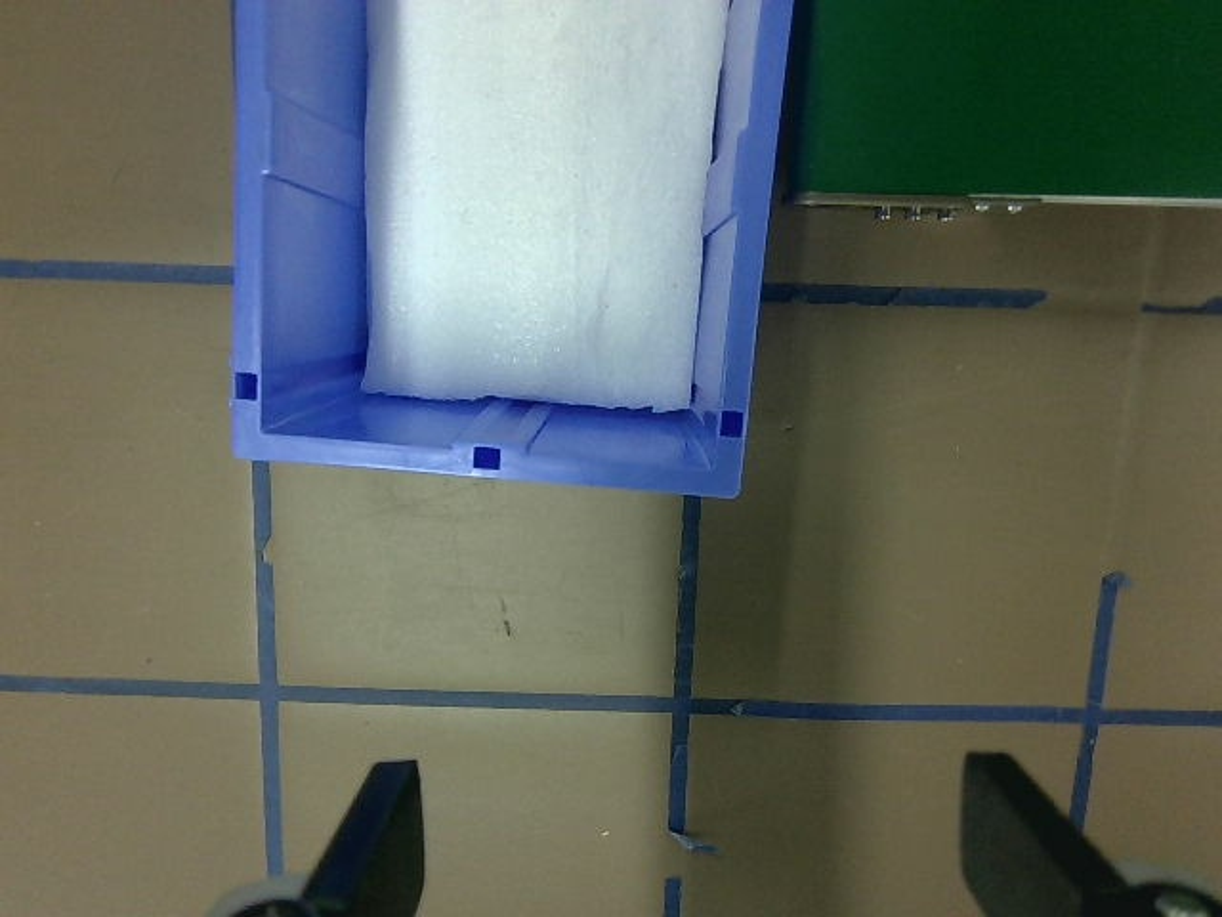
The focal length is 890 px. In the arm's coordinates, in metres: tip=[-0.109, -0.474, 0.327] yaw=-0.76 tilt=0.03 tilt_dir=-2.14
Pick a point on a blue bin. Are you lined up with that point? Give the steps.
Blue bin: pixel (302, 409)
Going straight down, the gripper lands at: (639, 481)
Offset right in the picture ~ -0.148 m
Offset up in the picture ~ 0.053 m
Picture right, in the arm's axes = (cos(yaw), sin(yaw)) = (cos(-0.76), sin(-0.76)) = (0.725, -0.689)
Picture up, in the arm's axes = (-sin(yaw), cos(yaw)) = (0.689, 0.725)
Move = offset right * picture right + offset up * picture up = -0.148 * (0.725, -0.689) + 0.053 * (0.689, 0.725) = (-0.071, 0.140) m
Target = tip + move = (-0.109, -0.474) + (-0.071, 0.140) = (-0.180, -0.334) m
Length of the move = sqrt((-0.071)**2 + 0.140**2) = 0.157 m
Lined up (within 0.02 m)? 0.157 >= 0.02, so no
